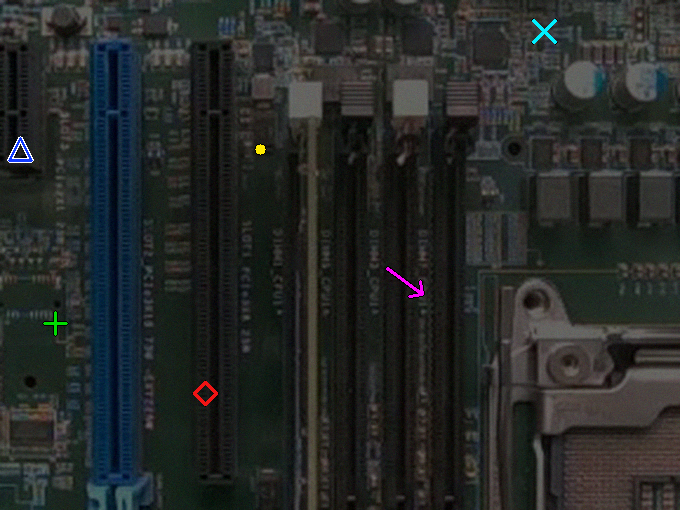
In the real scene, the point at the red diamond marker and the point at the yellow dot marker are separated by 2.1 in, point to point.
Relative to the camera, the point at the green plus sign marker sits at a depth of 7.6 in.
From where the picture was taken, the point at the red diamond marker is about 7.4 in away.
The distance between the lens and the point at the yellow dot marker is 7.7 in.
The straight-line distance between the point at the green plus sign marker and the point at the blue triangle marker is 1.5 in.
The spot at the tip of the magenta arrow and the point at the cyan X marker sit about 2.4 in from each other.
